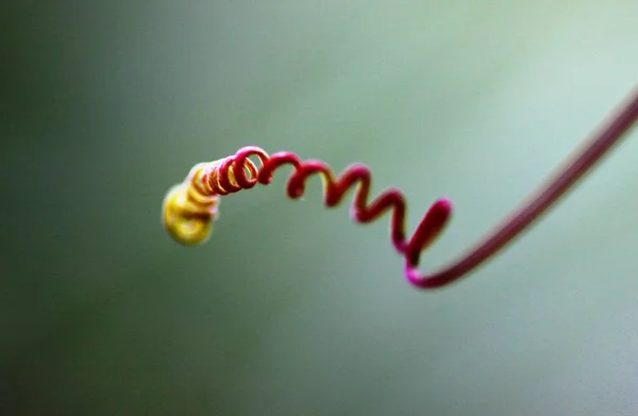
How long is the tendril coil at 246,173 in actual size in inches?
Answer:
Approximately 1 inch.
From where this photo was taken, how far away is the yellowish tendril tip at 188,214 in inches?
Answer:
It's 4 inches away.
